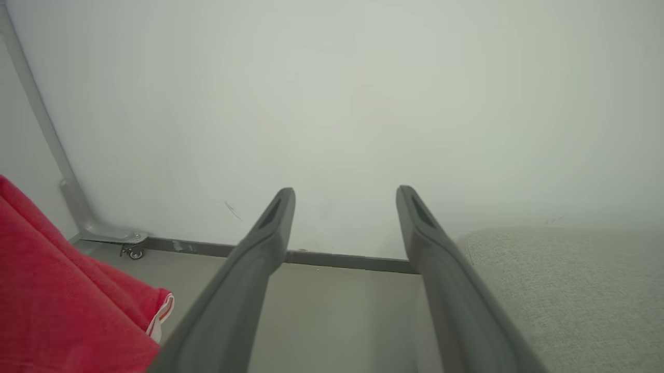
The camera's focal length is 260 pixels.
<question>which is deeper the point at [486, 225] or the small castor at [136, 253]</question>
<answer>the small castor at [136, 253]</answer>
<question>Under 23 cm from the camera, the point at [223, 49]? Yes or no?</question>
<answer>no</answer>
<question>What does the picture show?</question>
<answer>Two grey gripper fingers point towards a pale wall, with red fabric on the left and a light grey upholstered piece on the right.</answer>
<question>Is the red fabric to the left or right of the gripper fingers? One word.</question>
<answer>Left</answer>
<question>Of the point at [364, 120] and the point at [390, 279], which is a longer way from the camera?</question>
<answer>the point at [390, 279]</answer>
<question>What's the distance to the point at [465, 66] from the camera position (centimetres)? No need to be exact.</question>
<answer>approximately 48 cm</answer>
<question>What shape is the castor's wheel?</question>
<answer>Round</answer>
